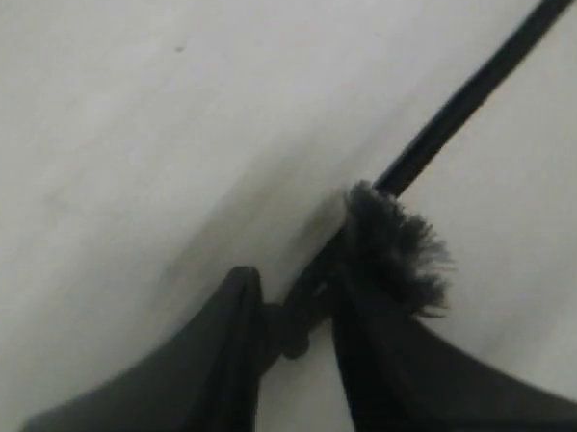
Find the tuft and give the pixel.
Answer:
(395, 246)

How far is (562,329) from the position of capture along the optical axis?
169mm

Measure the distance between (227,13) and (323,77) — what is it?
3.7cm

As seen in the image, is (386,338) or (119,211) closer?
(386,338)

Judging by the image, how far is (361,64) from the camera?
15.6cm

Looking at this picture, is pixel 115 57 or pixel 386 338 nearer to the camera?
pixel 386 338

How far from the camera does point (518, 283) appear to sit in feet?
0.546

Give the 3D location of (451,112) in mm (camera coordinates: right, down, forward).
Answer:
(54, -35, 157)

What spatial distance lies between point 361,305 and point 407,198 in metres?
0.077

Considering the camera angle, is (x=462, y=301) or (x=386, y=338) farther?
(x=462, y=301)

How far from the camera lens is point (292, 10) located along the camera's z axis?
0.501 feet

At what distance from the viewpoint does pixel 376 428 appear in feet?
0.247

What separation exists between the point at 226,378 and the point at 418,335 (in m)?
0.032

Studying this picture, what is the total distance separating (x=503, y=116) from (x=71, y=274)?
0.154 metres

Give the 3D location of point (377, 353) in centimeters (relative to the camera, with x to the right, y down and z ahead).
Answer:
(1.4, 2.1, 7.5)

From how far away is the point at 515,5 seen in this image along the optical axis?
155mm

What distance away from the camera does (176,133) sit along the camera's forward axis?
0.512ft

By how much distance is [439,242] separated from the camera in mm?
162
